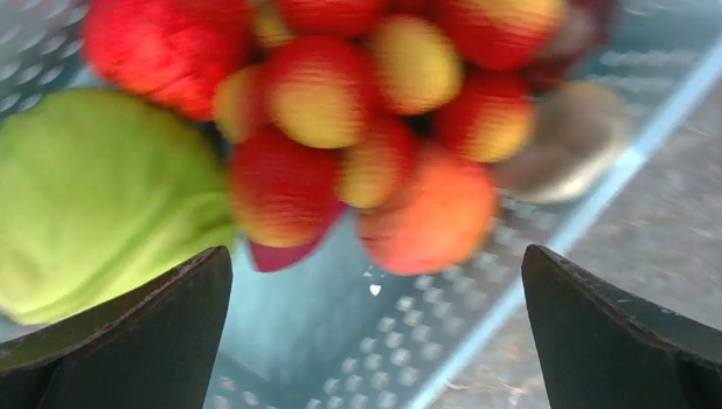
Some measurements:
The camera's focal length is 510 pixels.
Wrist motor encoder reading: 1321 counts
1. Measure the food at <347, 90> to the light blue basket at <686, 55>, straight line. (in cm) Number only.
14.9
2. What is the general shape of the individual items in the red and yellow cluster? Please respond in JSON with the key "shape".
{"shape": "rounded"}
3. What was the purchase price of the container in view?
The photograph cannot show its price.
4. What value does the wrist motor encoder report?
The wrist motor encoder reports 1321 counts.
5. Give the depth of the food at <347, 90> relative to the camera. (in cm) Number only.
15.7
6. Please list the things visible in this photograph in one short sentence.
The photograph shows a basket with perforated sides, a leafy green item, a cluster of red and yellow rounded items, other produce-like items, and two dark gripper fingers.
